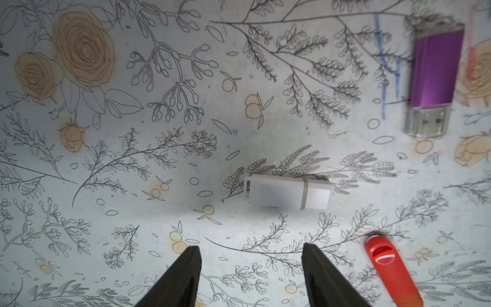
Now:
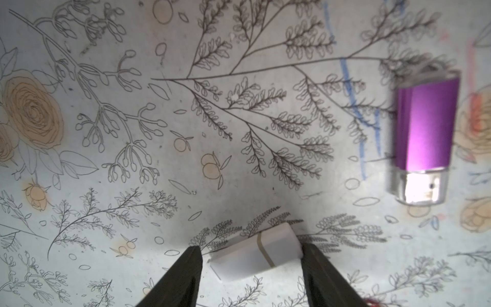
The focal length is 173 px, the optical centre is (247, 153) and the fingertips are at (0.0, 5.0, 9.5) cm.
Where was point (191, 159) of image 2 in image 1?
[236, 99]
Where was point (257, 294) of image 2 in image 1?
[280, 232]
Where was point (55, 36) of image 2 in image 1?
out of view
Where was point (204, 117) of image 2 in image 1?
[253, 59]
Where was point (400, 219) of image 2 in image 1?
[409, 156]
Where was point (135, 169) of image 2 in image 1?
[181, 109]
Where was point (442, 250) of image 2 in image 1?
[439, 183]
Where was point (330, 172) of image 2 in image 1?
[356, 113]
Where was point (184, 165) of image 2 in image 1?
[229, 105]
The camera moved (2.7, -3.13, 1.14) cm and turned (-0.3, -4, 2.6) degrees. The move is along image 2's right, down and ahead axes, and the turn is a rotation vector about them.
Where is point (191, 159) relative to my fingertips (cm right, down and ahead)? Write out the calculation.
Same point in image 1: (236, 99)
Lens distortion: small, but non-square pixels can throw off triangulation
Estimated depth ≈ 8.5 cm
Right of the camera = (x - centre x) × depth / focal length = (191 - 247) × 8.5 / 173 = -2.8 cm
Down from the camera = (y - centre y) × depth / focal length = (159 - 153) × 8.5 / 173 = 0.3 cm
Offset = (right, down, depth) - fingertips = (-2.8, 0.3, 8.5) - (0.0, 5.0, 9.5) = (-2.8, -4.7, -1.0) cm
Would the fingertips close on that exact spot? no
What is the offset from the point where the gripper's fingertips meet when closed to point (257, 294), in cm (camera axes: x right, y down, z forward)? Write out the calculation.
Same point in image 1: (280, 232)
Lens distortion: small
With the camera's turn undone = (280, 232) rotated by (0.3, 4, -2.6) degrees = (296, 230)
Shift in y = 230 - 294 = -64 px
Pixels from centre = 230 - 153 = 77 px
Depth = (focal length × move down - pixels from centre × move ahead) / shift = (173 × (-3.13) - 77 × 1.14) / (-64) = (-541.49 - 87.78) / (-64) = -629.27 / (-64) = 9.8 cm
Right of the camera ≈ 0.5 cm
Down from the camera ≈ 7.5 cm
Offset = (right, down, depth) - fingertips = (0.5, 7.5, 9.8) - (0.0, 5.0, 9.5) = (0.5, 2.5, 0.3) cm
Would the fingertips close on that exact spot? no
